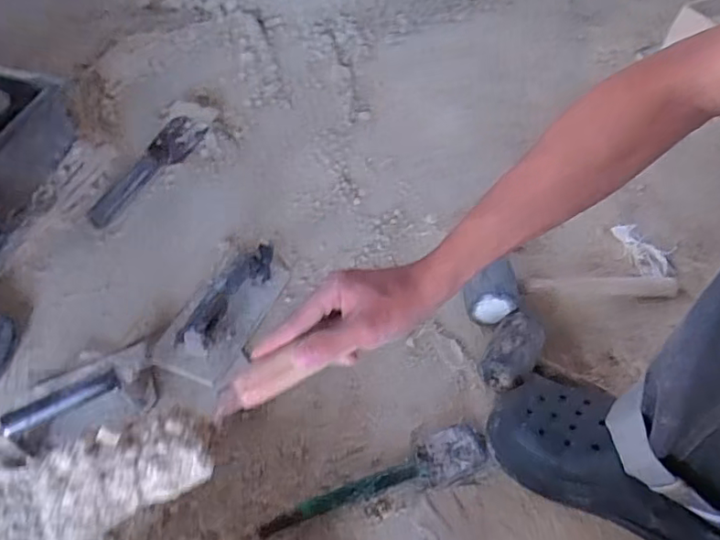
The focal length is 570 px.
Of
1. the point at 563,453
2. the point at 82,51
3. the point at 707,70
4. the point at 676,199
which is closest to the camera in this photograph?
the point at 707,70

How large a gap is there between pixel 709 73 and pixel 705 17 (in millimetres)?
915

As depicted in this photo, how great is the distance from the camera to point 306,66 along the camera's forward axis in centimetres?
103.4

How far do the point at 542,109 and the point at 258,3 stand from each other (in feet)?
1.877

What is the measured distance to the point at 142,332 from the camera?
2.376 ft

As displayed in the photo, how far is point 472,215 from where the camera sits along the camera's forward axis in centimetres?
45.3

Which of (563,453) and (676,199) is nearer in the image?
(563,453)

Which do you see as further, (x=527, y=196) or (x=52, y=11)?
(x=52, y=11)

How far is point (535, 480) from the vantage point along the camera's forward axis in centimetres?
57.1

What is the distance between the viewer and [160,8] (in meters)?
1.129

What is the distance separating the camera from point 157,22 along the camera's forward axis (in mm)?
1116

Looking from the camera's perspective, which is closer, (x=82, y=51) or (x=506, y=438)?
(x=506, y=438)

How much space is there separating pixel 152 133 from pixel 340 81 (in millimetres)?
332

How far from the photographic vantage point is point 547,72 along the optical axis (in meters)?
1.072

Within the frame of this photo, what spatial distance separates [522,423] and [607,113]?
31.8cm

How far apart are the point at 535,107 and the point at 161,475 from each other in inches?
34.48

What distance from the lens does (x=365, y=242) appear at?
81.6 centimetres

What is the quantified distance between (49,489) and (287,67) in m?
0.809

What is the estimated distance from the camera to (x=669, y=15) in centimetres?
119.0

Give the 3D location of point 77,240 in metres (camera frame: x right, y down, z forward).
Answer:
(-0.370, -0.039, 0.786)

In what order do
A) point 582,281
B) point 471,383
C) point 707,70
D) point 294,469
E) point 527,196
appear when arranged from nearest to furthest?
1. point 707,70
2. point 527,196
3. point 294,469
4. point 471,383
5. point 582,281

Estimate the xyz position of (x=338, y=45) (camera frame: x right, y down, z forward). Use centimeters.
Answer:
(-3.9, -42.0, 107.7)

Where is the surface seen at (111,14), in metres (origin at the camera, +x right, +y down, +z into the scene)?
(-0.461, -0.477, 1.108)
